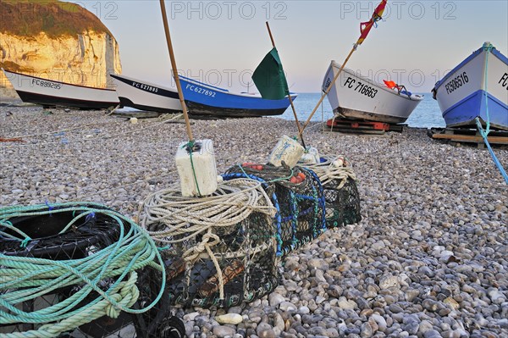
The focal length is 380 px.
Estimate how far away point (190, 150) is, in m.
2.402
